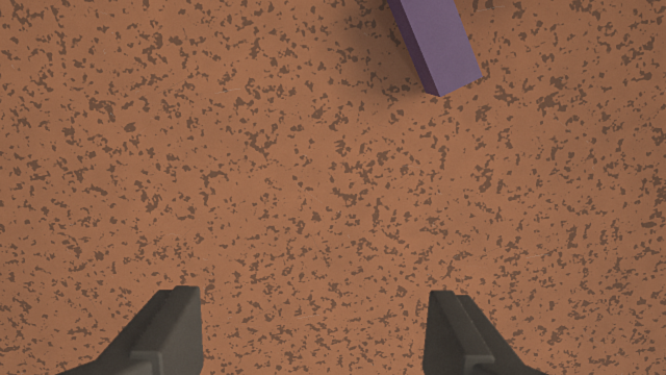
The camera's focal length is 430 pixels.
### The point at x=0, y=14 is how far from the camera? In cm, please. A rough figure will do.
37 cm.

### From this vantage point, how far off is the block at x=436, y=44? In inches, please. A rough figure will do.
13 in.

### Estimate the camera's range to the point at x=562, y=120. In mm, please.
390 mm.

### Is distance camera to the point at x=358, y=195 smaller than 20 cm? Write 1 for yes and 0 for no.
0

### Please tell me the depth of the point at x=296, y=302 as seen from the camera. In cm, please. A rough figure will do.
44 cm.

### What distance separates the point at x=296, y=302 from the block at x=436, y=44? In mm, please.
278 mm.

